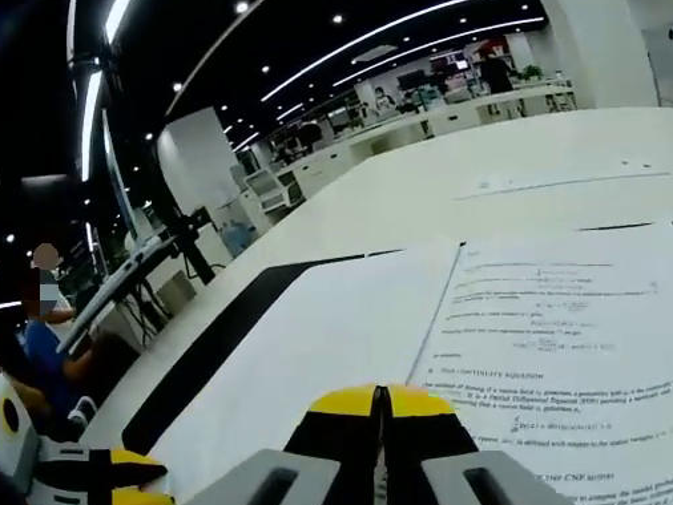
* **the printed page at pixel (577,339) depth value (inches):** 3.5
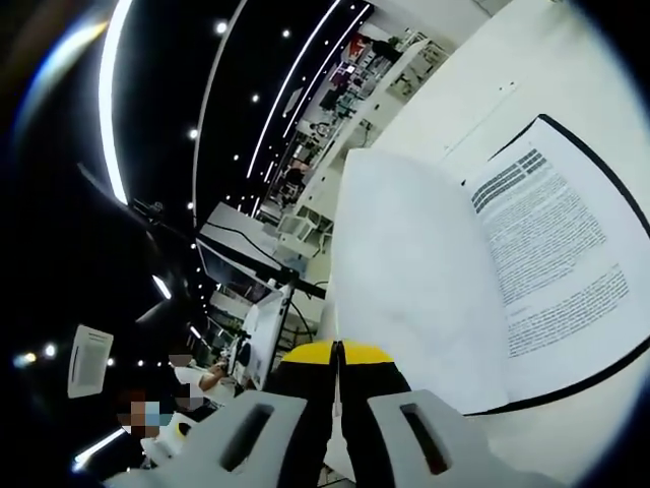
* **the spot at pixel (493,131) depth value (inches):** 9.8
